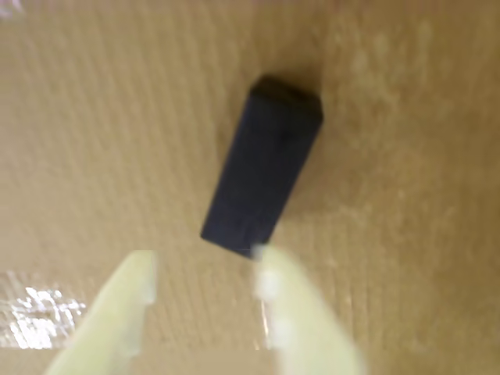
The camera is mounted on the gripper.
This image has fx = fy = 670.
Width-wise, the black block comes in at 1.4 cm.
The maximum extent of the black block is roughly 3.6 cm.
